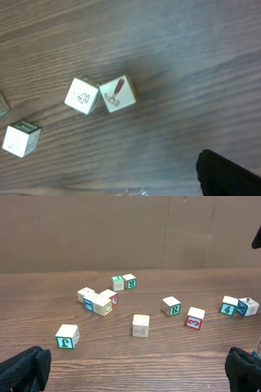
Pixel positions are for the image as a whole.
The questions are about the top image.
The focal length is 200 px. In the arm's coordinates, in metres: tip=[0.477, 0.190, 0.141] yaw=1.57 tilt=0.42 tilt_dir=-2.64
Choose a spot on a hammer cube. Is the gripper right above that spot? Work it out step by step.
Hammer cube: at (117, 92)
Spot straight below the gripper: (128, 107)
Gap right in the image ≈ -0.009 m
Gap up in the image ≈ 0.021 m
Image right, in the arm's axes = (cos(yaw), sin(yaw)) = (cos(1.57), sin(1.57)) = (0.001, 1.000)
Image up, in the arm's axes = (-sin(yaw), cos(yaw)) = (-1.000, 0.001)
Move = gap right · image right + gap up · image up = -0.009 · (0.001, 1.000) + 0.021 · (-1.000, 0.001) = (-0.021, -0.009) m
New position = tip + move = (0.477, 0.190) + (-0.021, -0.009) = (0.456, 0.181) m
Distance to move = √((-0.021)² + (-0.009)²) = 0.023 m
Lined up (within 0.02 m)? 0.023 ≥ 0.02, so no
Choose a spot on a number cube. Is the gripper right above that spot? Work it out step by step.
Number cube: at (83, 95)
Spot straight below the gripper: (128, 107)
Gap right in the image ≈ -0.045 m
Gap up in the image ≈ 0.016 m
Image right, in the arm's axes = (cos(yaw), sin(yaw)) = (cos(1.57), sin(1.57)) = (0.001, 1.000)
Image up, in the arm's axes = (-sin(yaw), cos(yaw)) = (-1.000, 0.001)
Move = gap right · image right + gap up · image up = -0.045 · (0.001, 1.000) + 0.016 · (-1.000, 0.001) = (-0.016, -0.045) m
New position = tip + move = (0.477, 0.190) + (-0.016, -0.045) = (0.461, 0.145) m
Distance to move = √((-0.016)² + (-0.045)²) = 0.048 m
Lined up (within 0.02 m)? 0.048 ≥ 0.02, so no
